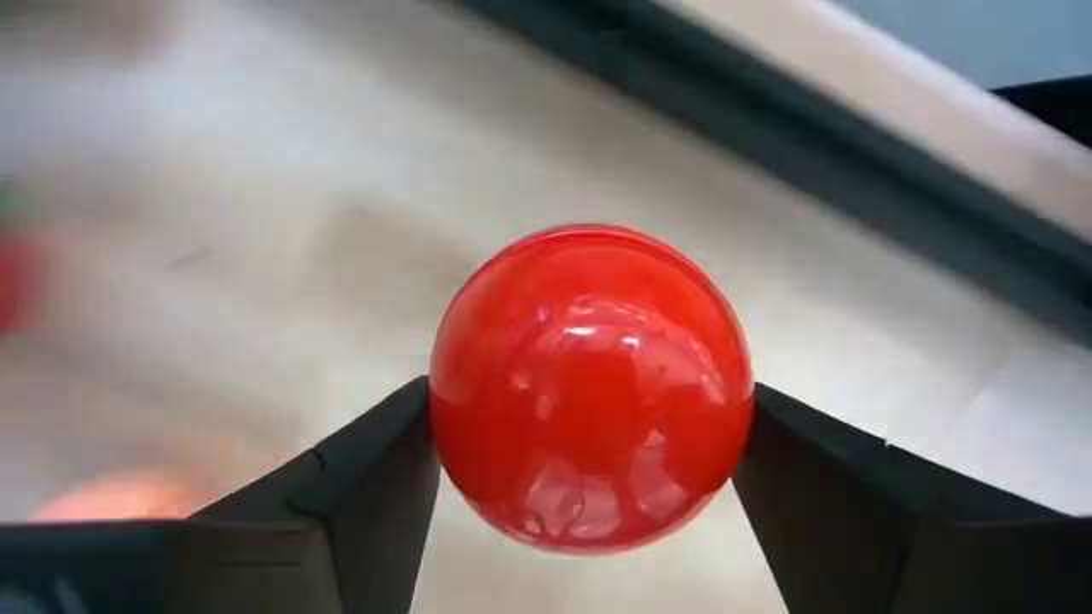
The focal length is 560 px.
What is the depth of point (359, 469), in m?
0.068
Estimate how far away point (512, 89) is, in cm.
14.6
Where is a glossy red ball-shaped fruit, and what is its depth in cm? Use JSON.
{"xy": [592, 386], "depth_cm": 8.0}
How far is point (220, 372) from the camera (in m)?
0.167
